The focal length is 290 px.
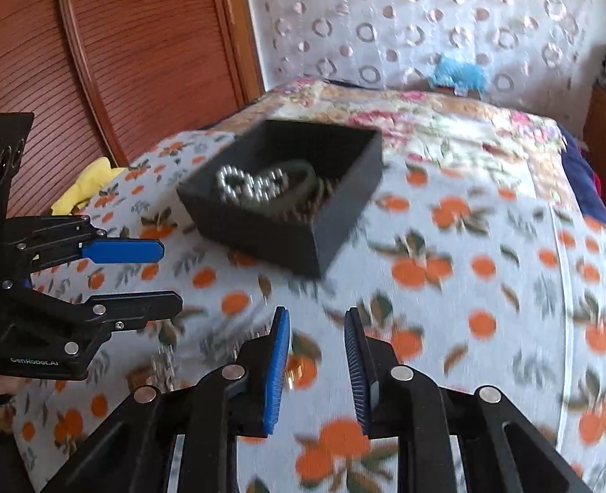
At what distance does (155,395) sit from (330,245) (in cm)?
15.0

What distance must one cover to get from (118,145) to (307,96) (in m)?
0.841

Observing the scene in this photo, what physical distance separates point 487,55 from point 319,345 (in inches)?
79.94

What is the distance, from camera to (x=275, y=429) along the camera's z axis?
0.463 ft

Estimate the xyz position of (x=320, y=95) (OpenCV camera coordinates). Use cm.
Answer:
(7.8, -70.1, 123.2)

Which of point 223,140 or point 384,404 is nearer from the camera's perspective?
point 384,404

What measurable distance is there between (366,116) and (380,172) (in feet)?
3.057

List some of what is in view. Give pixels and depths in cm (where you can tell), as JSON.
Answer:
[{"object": "black box", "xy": [299, 238], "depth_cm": 17.6}, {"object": "wooden wardrobe", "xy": [129, 44], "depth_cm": 68.2}, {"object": "yellow plush toy", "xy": [86, 182], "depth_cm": 55.7}, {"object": "pearl necklace", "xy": [247, 184]}]

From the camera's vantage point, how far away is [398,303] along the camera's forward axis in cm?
18.2

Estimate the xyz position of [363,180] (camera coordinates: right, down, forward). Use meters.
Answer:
(0.045, -0.051, 0.215)

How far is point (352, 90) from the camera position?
124.5cm

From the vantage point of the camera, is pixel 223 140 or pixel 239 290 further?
pixel 223 140

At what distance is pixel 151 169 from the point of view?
38.1 cm

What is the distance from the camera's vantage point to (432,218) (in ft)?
0.742

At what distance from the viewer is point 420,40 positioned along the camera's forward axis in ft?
4.676

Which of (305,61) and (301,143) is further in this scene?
(305,61)

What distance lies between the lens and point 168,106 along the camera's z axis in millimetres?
940

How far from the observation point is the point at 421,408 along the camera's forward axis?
0.060 metres
